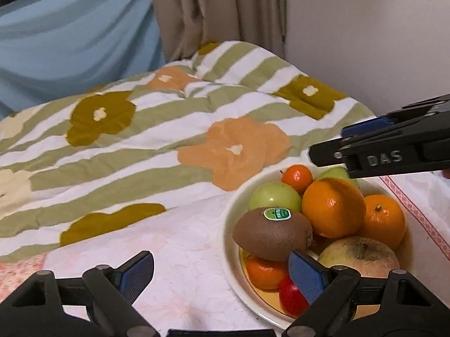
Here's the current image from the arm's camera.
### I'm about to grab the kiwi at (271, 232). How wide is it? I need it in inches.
Approx. 1.7 in.

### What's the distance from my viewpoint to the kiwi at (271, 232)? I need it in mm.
Approx. 205 mm.

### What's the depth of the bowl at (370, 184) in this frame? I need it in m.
Approx. 0.279 m.

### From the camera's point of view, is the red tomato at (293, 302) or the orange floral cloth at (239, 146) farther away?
The orange floral cloth.

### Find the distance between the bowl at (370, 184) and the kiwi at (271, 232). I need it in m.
Approx. 0.157 m.

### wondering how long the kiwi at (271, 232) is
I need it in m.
Approx. 0.066 m.

